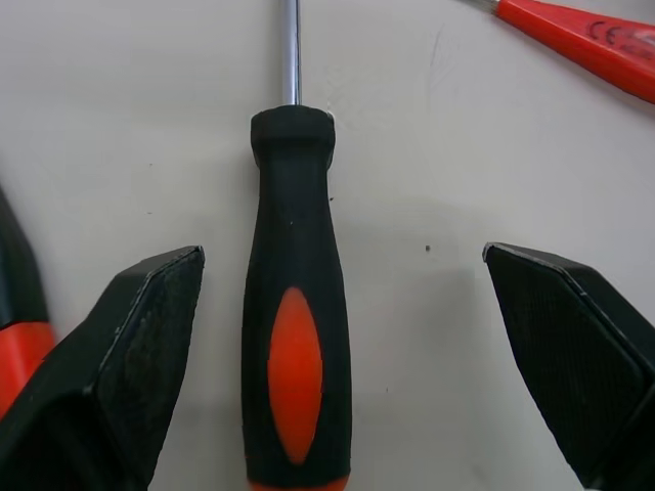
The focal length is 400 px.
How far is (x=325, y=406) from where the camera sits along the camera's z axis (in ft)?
0.266

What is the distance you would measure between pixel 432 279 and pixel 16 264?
107mm

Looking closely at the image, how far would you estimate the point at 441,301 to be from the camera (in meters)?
0.107

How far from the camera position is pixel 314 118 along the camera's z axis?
0.104 meters

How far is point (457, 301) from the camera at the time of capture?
0.349ft

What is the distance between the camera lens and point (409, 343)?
0.338 feet

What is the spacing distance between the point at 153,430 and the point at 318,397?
31mm

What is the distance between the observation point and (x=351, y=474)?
9.5cm

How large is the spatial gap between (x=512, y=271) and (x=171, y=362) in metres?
0.072

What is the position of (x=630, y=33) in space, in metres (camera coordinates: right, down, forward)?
(0.099, -0.069, 0.129)

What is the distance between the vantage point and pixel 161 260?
7.9 cm

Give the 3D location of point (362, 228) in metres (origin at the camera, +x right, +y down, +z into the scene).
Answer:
(0.010, -0.004, 0.112)

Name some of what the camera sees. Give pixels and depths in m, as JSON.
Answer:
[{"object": "black-and-orange screwdriver", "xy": [294, 337], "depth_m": 0.084}]

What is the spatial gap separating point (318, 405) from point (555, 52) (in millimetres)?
133

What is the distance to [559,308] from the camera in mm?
70

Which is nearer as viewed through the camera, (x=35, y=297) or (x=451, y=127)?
(x=35, y=297)

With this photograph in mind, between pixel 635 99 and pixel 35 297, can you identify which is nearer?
pixel 35 297
